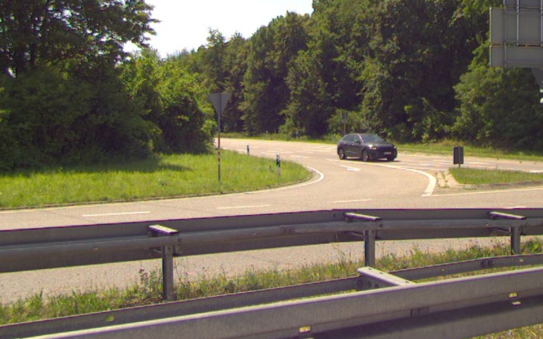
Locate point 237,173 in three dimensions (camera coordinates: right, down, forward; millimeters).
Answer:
(-1187, 107, 23131)

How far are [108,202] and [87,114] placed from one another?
10.1 meters

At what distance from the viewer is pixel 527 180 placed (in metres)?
20.7

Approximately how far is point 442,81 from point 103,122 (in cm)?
4574

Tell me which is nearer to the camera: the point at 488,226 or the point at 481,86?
the point at 488,226

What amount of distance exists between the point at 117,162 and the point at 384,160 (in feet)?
54.7

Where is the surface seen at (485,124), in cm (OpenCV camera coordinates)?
(1811, -374, 5559)

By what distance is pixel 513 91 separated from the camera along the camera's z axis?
5292 cm

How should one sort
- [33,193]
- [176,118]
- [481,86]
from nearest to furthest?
[33,193]
[176,118]
[481,86]

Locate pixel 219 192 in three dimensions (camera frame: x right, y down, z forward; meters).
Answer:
(-1.34, 0.57, 17.27)

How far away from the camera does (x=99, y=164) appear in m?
22.7

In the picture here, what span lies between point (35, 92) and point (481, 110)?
42997mm

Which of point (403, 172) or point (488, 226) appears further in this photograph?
point (403, 172)

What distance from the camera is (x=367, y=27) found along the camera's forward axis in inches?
2944

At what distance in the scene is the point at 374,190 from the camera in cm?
1758

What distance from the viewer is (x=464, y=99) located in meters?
58.3

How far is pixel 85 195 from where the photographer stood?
1631 centimetres

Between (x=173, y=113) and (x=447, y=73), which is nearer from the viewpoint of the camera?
(x=173, y=113)

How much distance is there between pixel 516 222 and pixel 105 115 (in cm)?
1922

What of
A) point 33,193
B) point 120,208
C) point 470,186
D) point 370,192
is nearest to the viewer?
point 120,208

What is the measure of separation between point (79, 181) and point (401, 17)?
171 ft

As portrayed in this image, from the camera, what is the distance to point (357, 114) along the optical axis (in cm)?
7687

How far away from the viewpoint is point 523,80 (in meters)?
52.1
